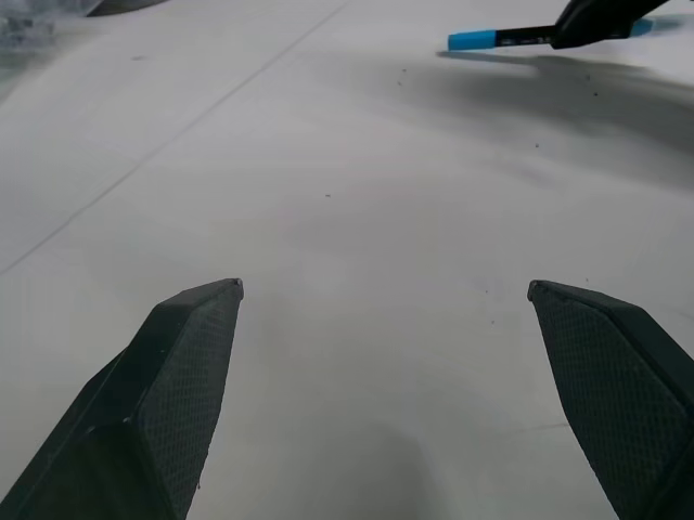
Prompt: Need depth of the spot at pixel (503,493) from the camera.
Response: It's about 0.118 metres away.

Prompt: How far into the scene is the spot at pixel (143,148), counting from the camera?
Response: It's roughly 0.275 metres from the lens.

Prompt: Has the spot at pixel (624,468) got more than 0.03 metres of space between it and the camera? Answer yes or no.
Response: yes

Prompt: Which is the more faraway one, the spot at pixel (5,291) or the spot at pixel (20,66)?
Response: My answer is the spot at pixel (20,66).

Prompt: How far is the spot at pixel (277,92) from me, looking through this camera?
Response: Its depth is about 0.308 metres.

Prompt: Need depth of the spot at pixel (679,364) from the camera.
Response: 0.063 metres, roughly.

Prompt: How far do you reckon the spot at pixel (5,291) is from the spot at pixel (679,364)?
Response: ~0.258 metres

Prompt: Tell me the distance between the spot at pixel (503,493) and the spot at pixel (143,148).
Response: Just about 0.273 metres.

